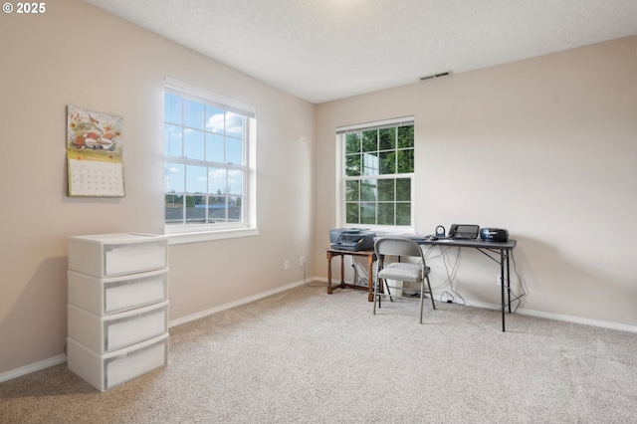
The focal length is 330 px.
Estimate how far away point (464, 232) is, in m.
3.493
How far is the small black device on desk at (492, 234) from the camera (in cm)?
325.8
